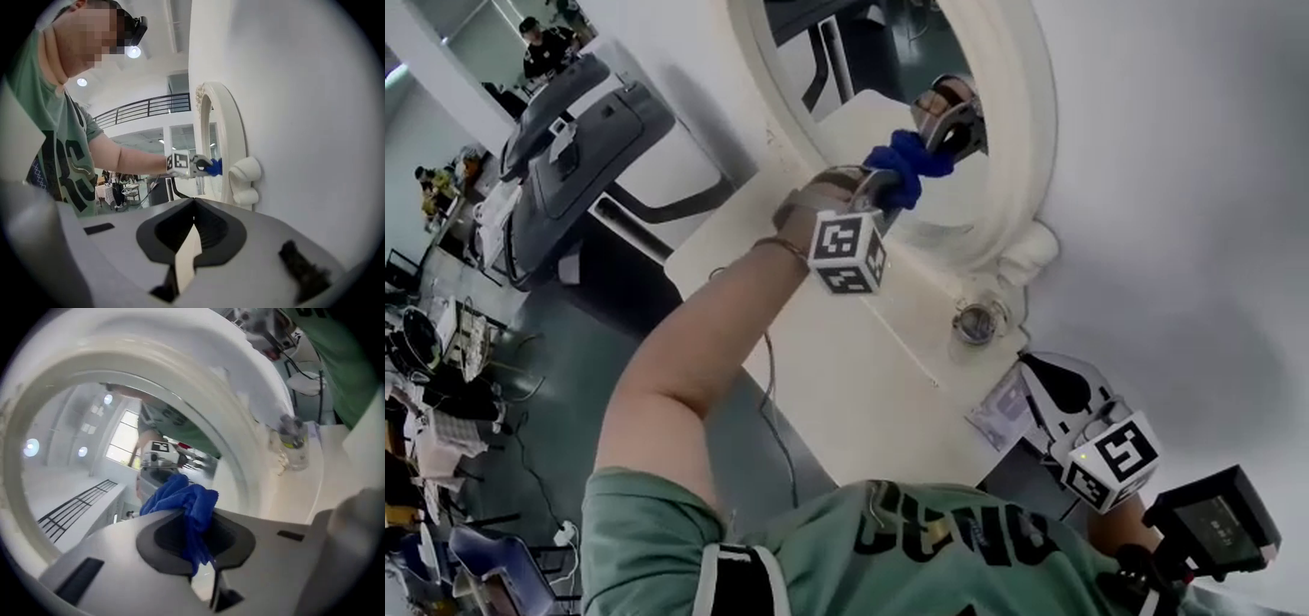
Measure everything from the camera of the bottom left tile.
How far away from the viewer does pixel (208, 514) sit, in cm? Approximately 8.5 cm.
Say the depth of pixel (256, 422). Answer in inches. Roughly 6.6 in from the viewpoint.
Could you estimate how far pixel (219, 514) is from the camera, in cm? 8.5 cm from the camera.
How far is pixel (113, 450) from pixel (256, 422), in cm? Estimated: 558.4 cm.
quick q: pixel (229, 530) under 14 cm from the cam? Yep
